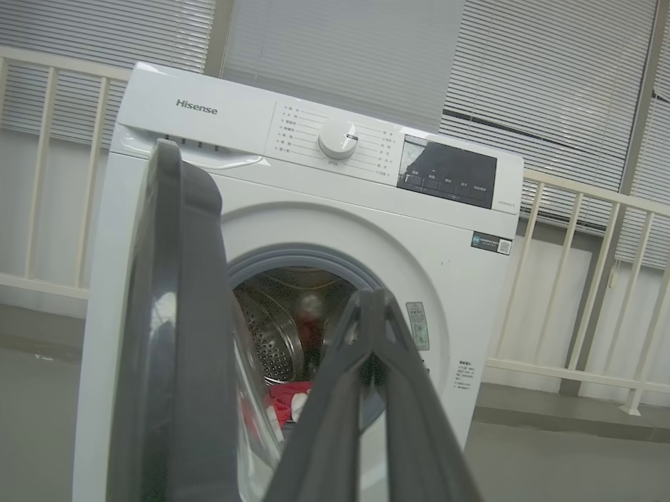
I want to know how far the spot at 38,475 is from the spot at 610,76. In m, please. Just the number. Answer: 2.34
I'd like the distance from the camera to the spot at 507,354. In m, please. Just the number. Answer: 1.56
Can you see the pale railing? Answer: yes
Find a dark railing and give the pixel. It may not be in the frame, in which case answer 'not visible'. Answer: not visible
